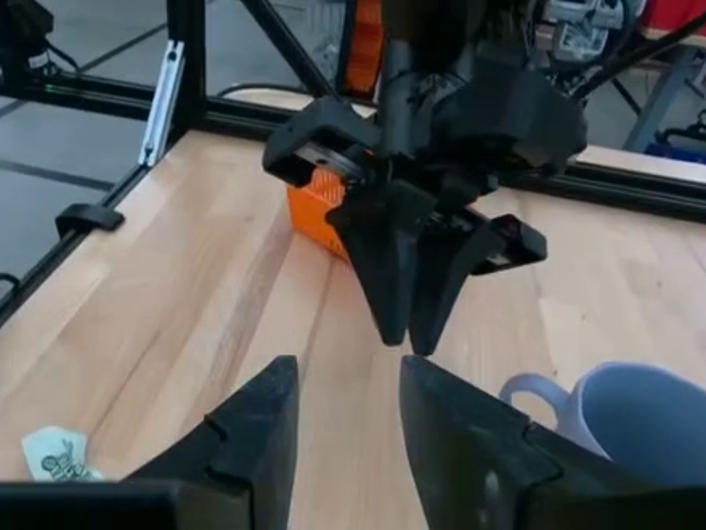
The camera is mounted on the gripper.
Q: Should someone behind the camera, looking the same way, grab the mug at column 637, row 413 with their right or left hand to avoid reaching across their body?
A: right
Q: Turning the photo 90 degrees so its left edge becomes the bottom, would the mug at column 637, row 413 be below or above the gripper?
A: above
